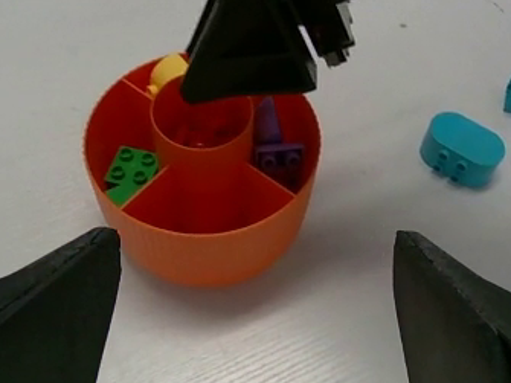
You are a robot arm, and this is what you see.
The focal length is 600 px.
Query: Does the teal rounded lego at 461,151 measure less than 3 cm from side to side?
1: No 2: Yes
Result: 1
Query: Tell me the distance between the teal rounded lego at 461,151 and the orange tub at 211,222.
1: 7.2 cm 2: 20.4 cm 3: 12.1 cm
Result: 2
